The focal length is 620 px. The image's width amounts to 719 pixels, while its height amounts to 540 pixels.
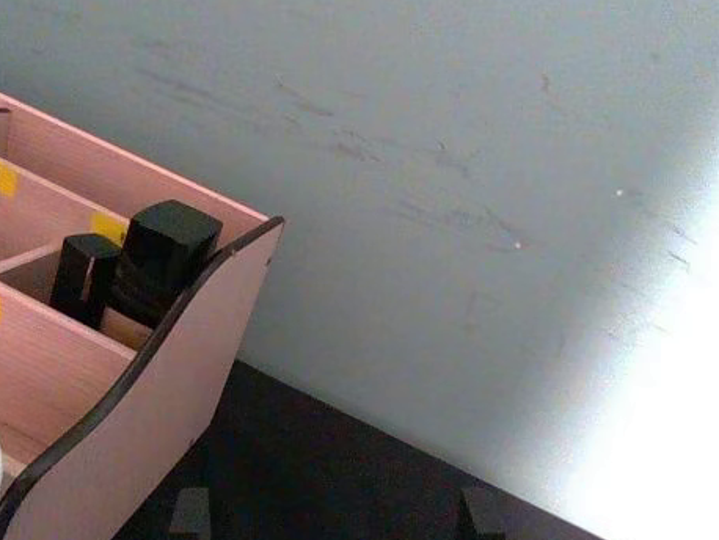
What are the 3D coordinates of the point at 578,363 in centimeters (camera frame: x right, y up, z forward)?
(13.9, -6.0, 40.4)

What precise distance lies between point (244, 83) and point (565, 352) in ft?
0.875

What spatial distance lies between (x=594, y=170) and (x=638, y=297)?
3.23 inches

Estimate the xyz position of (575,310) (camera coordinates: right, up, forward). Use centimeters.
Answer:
(13.3, -2.5, 39.5)

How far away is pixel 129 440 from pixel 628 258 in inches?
11.78

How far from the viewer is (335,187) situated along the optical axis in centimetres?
40.4

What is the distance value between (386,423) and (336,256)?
128 millimetres

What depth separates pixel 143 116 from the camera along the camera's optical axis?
0.416 m

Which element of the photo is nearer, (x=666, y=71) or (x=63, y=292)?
(x=63, y=292)

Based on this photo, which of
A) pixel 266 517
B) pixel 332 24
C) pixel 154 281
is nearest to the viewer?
pixel 154 281

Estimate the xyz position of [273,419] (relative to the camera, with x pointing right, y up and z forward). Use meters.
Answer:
(-0.055, -0.097, 0.391)

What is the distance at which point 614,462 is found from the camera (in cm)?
41.7

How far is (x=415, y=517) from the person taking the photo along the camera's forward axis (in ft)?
1.181

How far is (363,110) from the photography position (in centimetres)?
38.6

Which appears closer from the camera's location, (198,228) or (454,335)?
(198,228)

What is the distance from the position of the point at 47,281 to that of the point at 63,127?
94 millimetres

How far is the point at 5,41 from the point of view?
0.420 meters

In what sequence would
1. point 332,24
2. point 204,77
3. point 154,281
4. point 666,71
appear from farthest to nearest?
point 204,77 → point 332,24 → point 666,71 → point 154,281

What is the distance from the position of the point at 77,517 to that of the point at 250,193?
0.824 feet

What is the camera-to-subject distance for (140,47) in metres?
0.403

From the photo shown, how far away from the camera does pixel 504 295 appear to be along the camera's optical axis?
401mm

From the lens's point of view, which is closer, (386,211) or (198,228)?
(198,228)

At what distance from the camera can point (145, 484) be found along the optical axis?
0.281 metres
